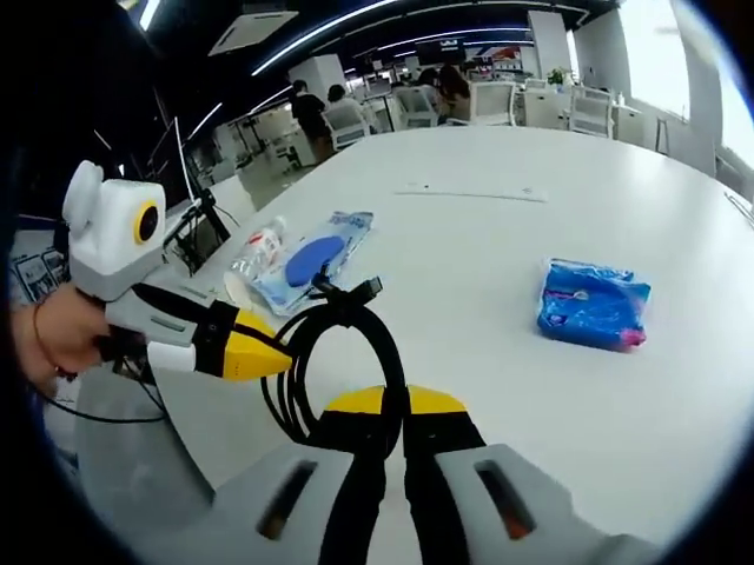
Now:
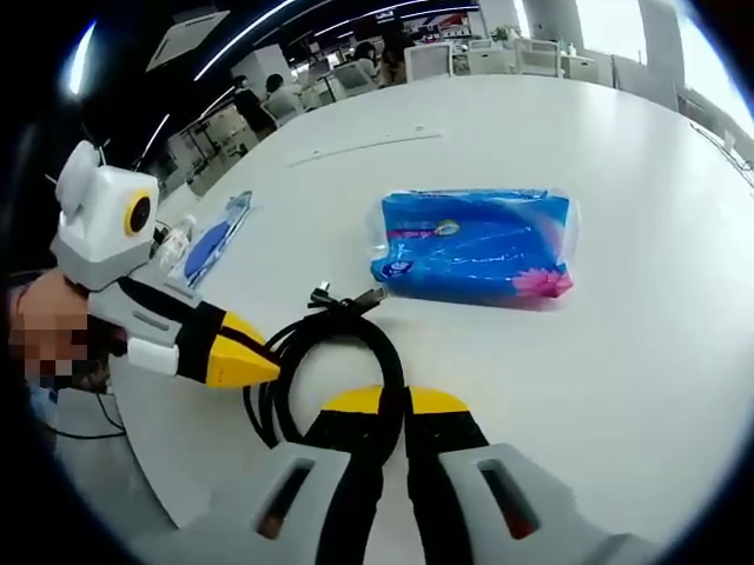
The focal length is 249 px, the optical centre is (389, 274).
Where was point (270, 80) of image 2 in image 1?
[332, 90]
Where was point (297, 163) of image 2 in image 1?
[406, 192]
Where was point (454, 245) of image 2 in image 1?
[588, 308]
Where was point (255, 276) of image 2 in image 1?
[405, 304]
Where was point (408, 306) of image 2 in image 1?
[558, 346]
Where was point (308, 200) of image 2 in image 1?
[442, 239]
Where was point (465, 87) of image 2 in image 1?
[543, 142]
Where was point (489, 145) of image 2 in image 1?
[586, 221]
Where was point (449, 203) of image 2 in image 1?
[587, 278]
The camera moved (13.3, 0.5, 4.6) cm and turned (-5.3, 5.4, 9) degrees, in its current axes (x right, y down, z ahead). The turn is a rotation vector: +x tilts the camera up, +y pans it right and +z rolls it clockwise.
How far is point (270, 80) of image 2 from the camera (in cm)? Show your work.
Same point in image 1: (332, 90)
Lens distortion: too large to triangulate
Depth by eye ~ 192.4 cm
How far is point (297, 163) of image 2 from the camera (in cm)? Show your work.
Same point in image 1: (406, 192)
Lens distortion: too large to triangulate
Depth by eye ~ 40.9 cm
